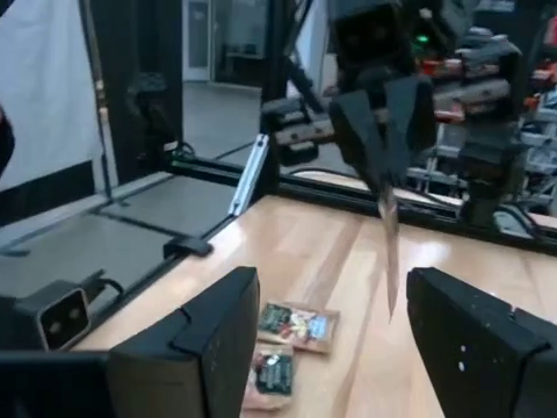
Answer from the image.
Question: closer one? point (295, 382) / point (338, 102)
Answer: point (338, 102)

Question: I need the actual distance from point (424, 288) to point (295, 382), not the on-screen one. Answer in cm. Number only.
Answer: 24.5

Question: In this picture, how far from the camera is point (463, 117)? Answer in cm. Number only.
Answer: 28.2

Question: How much further away from here is point (419, 322) than point (465, 368)? Answer in cm. Number only.
Answer: 2.0

Question: How far from the camera would you say point (424, 288) is? Answer in cm. Number only.
Answer: 9.2

Question: Camera-to-point (508, 164) range? Answer in cm. Number only.
Answer: 52.0

